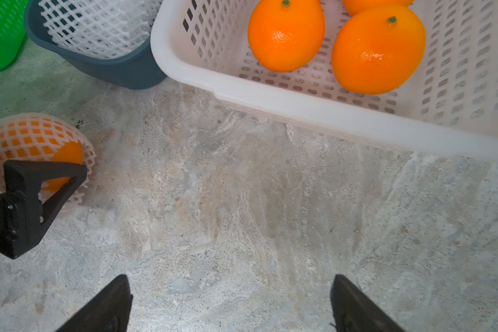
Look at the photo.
How does the arm need to move the fingertips, in the gripper frame, to reach the bare orange located at (380, 41), in mm? Positive means right and down and forward.
[+131, -86, +152]
Tell the distance of the fingers tips to the white basket located at (472, 106). Give it in mm.
223
how far is the blue-grey bin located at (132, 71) away from the gripper tips
Give it in mm.
220
